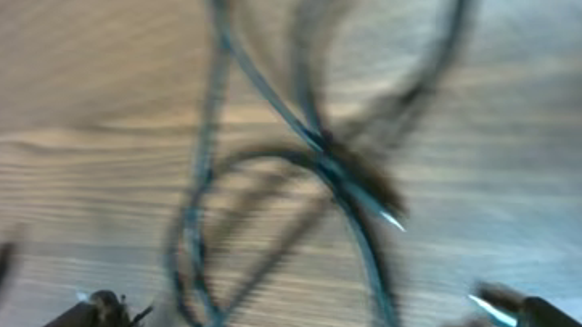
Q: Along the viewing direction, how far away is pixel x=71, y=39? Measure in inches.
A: 10.7in
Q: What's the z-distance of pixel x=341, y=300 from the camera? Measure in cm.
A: 24.0cm
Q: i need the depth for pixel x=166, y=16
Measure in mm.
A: 236mm
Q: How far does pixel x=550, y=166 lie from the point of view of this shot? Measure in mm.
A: 173mm
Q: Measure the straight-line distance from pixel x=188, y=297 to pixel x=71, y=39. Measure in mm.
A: 149mm
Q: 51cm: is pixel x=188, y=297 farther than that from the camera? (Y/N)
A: N
